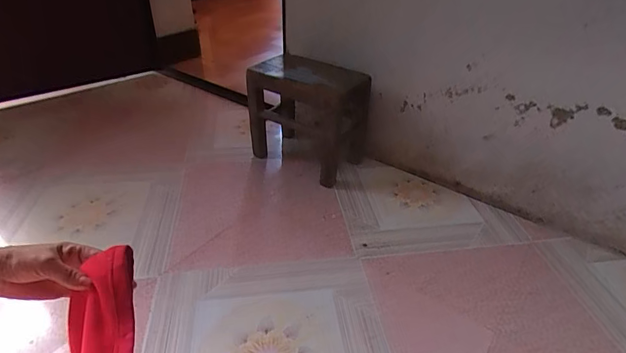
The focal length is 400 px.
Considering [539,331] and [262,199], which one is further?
[262,199]

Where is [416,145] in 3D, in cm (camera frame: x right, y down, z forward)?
(29.9, -8.9, 114.4)

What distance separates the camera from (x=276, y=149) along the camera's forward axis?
1302mm

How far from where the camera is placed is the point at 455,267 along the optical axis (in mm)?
875

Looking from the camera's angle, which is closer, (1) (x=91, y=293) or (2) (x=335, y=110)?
(1) (x=91, y=293)

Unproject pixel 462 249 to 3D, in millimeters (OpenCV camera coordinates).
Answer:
(349, 171, 925)

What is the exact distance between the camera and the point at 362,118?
1.15 meters

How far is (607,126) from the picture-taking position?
2.732ft

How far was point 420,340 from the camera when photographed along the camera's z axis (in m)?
0.73

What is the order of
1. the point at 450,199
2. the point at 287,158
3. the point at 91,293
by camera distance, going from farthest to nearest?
the point at 287,158 → the point at 450,199 → the point at 91,293

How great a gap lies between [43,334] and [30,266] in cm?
37.3

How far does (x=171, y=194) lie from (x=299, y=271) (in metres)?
0.42

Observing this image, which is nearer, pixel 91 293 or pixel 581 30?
pixel 91 293

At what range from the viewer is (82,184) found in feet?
3.60

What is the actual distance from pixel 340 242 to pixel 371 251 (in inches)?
2.97

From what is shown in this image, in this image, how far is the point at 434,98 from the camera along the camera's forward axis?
1051 millimetres

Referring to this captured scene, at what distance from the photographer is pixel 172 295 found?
0.80 m

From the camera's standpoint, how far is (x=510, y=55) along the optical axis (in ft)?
2.89

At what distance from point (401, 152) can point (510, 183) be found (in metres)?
0.30

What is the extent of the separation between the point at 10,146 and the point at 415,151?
1331mm

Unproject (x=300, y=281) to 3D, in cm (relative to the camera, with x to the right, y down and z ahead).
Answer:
(-2.6, 22.0, 83.2)

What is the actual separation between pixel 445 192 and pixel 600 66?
45.8cm

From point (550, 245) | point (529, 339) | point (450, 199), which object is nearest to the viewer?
point (529, 339)
